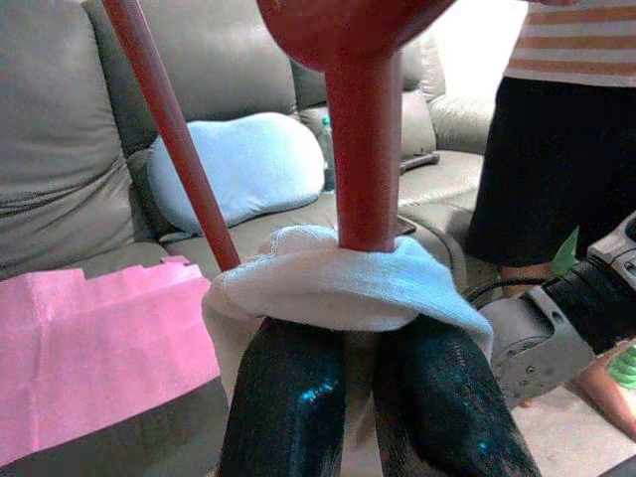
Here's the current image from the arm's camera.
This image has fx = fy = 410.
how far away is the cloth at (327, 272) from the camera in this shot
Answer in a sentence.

The cloth at (327, 272) has a depth from the camera of 6.2 centimeters.

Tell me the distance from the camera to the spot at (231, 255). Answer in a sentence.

Seen from the camera, the spot at (231, 255) lies at a depth of 17.3 centimeters.

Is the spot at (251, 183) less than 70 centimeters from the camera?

no

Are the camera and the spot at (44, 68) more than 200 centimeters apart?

no

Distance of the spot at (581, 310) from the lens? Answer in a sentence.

From the viewpoint of this photo, the spot at (581, 310) is 25.4 centimeters away.

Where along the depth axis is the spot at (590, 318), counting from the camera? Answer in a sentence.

Judging by eye, the spot at (590, 318) is 25.2 centimeters from the camera.

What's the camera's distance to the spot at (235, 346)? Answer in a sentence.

The camera sees the spot at (235, 346) at a depth of 8.5 centimeters.

